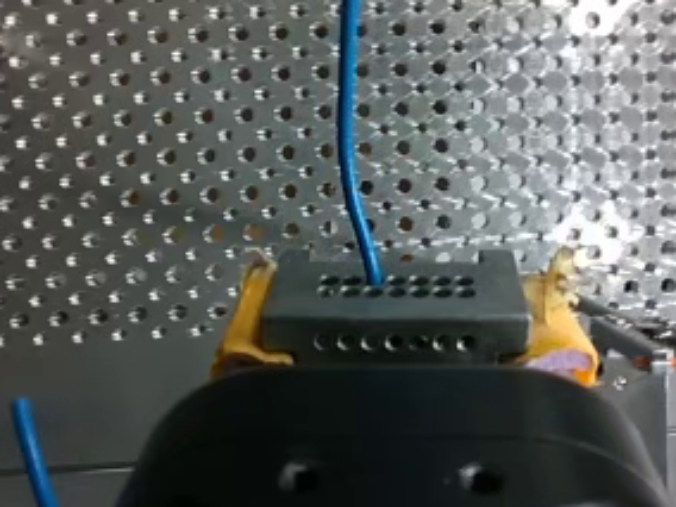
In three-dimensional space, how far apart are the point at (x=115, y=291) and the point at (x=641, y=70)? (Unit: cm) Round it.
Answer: 30 cm.
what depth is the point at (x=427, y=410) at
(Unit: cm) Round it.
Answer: 8 cm.
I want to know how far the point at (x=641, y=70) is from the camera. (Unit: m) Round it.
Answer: 0.36 m.
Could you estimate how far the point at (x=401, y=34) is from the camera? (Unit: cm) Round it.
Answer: 37 cm.
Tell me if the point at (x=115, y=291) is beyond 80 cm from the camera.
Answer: No.
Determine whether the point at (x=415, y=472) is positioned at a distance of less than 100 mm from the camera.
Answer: Yes.
